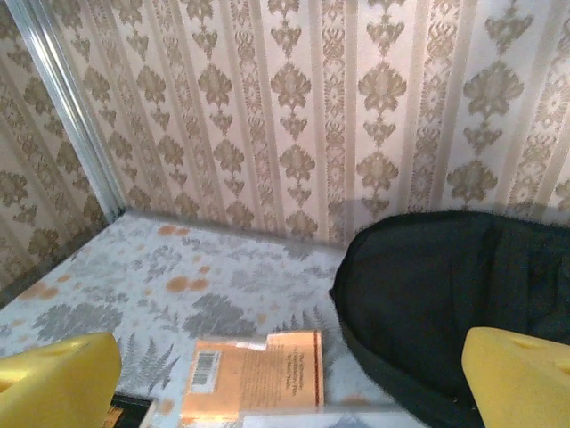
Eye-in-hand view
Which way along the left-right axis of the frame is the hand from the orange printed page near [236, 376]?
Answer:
Right
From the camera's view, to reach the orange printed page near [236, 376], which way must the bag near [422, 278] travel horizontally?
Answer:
Left
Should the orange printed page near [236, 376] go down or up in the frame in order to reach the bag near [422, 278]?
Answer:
Up
